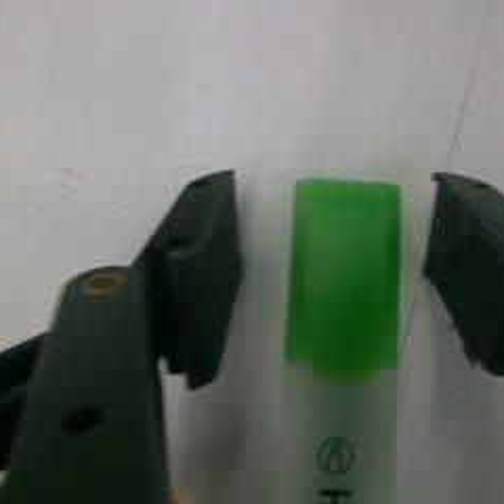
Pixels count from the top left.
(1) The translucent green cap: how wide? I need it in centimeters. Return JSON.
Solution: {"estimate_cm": 2.1}
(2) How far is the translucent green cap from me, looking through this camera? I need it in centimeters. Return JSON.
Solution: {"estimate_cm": 9.1}
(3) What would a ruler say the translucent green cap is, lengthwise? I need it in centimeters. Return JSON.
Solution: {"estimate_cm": 4.0}
